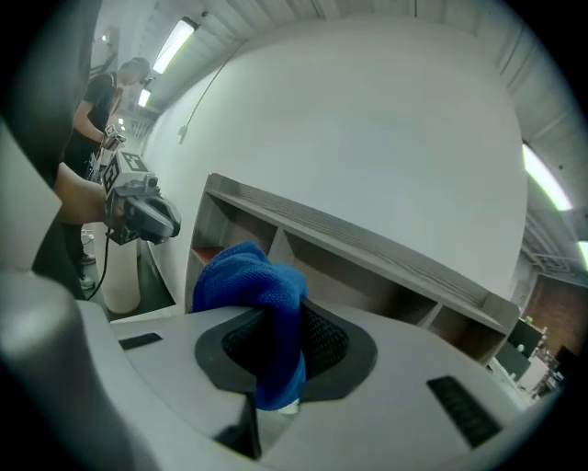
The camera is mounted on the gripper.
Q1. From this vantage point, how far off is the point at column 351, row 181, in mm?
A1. Somewhere near 327 mm.

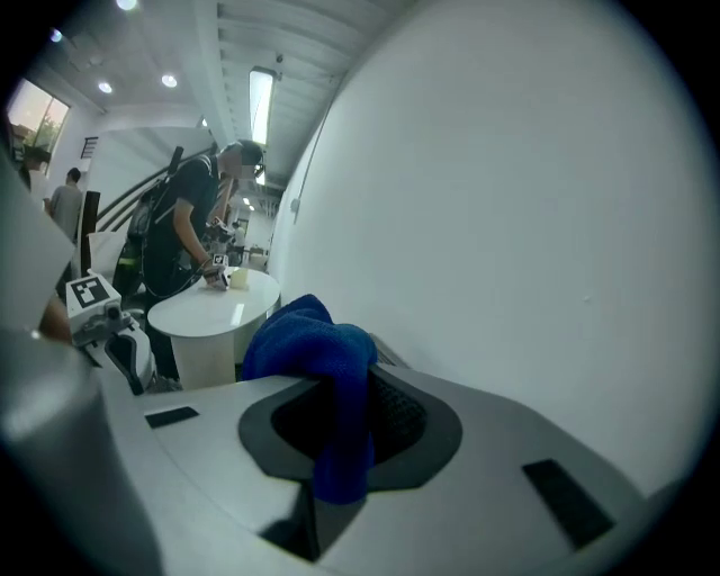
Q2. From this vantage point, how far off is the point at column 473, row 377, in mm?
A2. Somewhere near 104 mm.

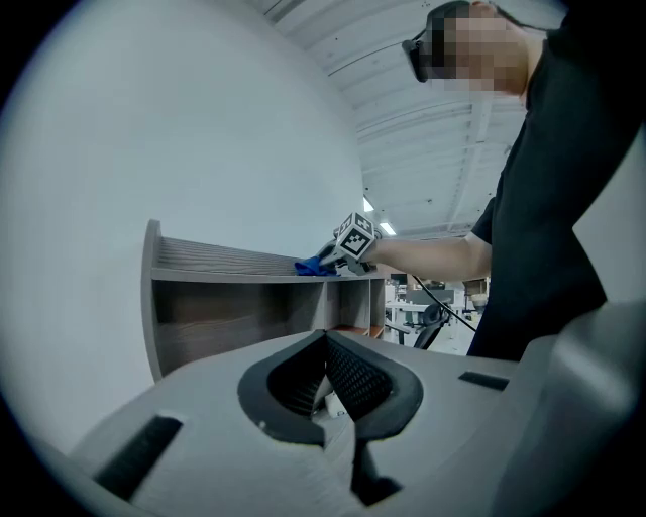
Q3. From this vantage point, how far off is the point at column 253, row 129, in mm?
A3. Somewhere near 335 mm.

